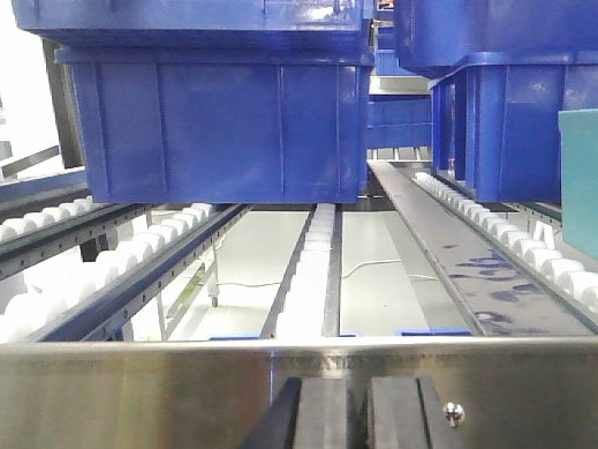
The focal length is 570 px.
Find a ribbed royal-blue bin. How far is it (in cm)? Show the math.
Pixel: (183, 126)
Opposite edges: (81, 124), (366, 127)
Apparent size = sqrt((366 - 81)**2 + (127 - 124)**2) = 285 px
True size ~ 32.4 cm
Distance from the camera = focal length * true size / apparent size = 570 * 32.4 / 285 = 64.8 cm
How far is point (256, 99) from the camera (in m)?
0.645
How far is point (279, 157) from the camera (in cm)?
66.8
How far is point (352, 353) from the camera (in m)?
0.199
